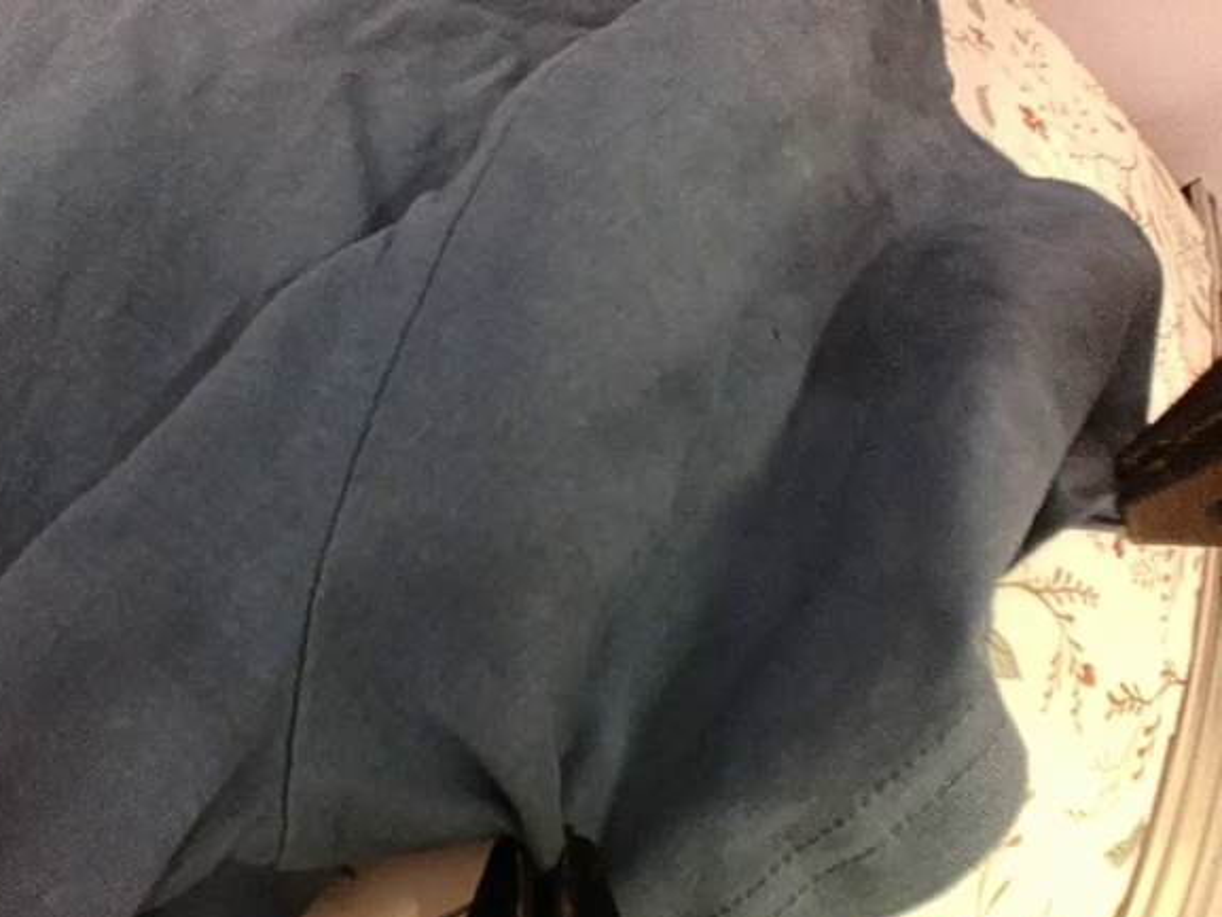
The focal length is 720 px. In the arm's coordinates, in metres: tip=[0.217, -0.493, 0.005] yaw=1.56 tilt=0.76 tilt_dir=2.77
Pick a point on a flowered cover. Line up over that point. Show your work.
Flowered cover: pixel (1091, 630)
Going straight down, the gripper lands at: (536, 861)
Offset right in the image ~ 0.151 m
Offset up in the image ~ 0.031 m
Image right, in the arm's axes = (cos(yaw), sin(yaw)) = (cos(1.56), sin(1.56)) = (0.011, 1.000)
Image up, in the arm's axes = (-sin(yaw), cos(yaw)) = (-1.000, 0.011)
Move = offset right * image right + offset up * image up = 0.151 * (0.011, 1.000) + 0.031 * (-1.000, 0.011) = (-0.029, 0.151) m
Goal = tip + move = (0.217, -0.493) + (-0.029, 0.151) = (0.188, -0.342) m
Length of the move = sqrt((-0.029)**2 + 0.151**2) = 0.154 m
Already lined up (within 0.02 m)? 0.154 >= 0.02, so no
